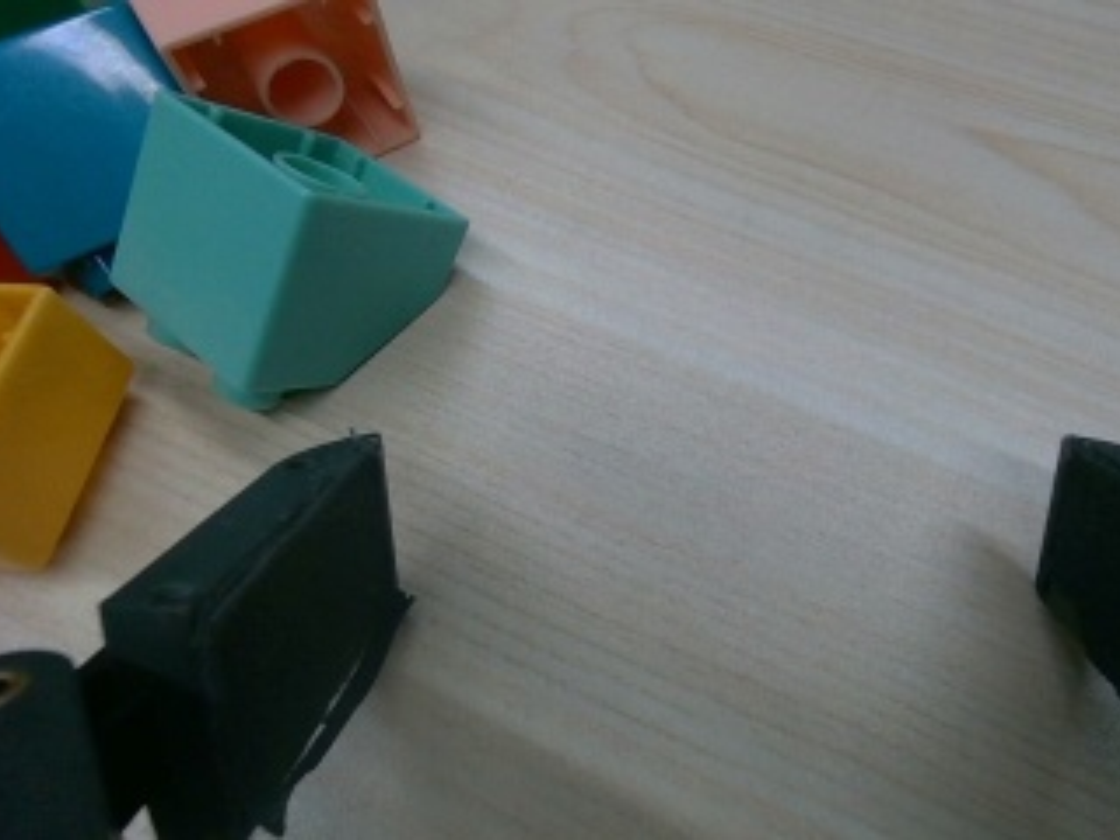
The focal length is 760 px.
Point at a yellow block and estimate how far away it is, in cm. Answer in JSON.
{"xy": [19, 376], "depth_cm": 9.2}
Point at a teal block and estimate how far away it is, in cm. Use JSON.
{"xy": [288, 253], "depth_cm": 9.4}
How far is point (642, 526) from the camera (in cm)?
10.5
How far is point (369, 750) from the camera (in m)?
0.09
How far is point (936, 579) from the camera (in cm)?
10.1
